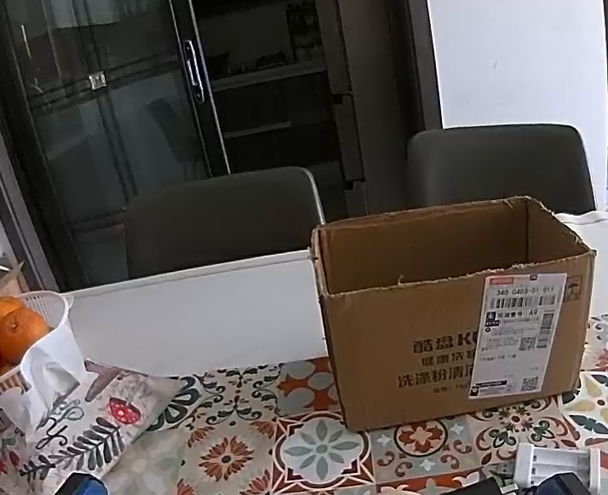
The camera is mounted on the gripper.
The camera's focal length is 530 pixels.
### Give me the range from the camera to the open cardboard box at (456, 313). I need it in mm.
Roughly 412 mm

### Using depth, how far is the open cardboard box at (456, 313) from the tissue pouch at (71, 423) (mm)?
Roughly 375 mm

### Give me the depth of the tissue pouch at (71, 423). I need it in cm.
Roughly 45.7 cm

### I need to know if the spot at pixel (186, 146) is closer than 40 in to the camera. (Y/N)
N

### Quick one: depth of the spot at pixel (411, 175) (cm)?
Roughly 102.5 cm

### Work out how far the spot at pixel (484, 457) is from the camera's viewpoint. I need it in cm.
Roughly 40.9 cm

